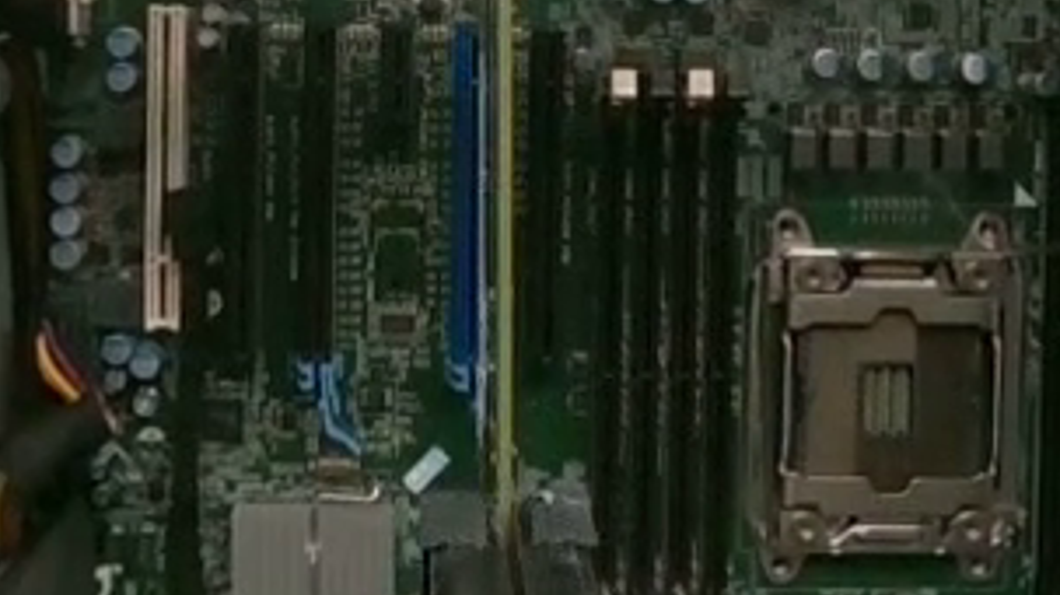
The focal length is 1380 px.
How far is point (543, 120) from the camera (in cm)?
37.5
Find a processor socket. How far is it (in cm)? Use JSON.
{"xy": [886, 355], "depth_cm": 37.7}
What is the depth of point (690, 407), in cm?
37.7
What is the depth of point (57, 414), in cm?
31.6
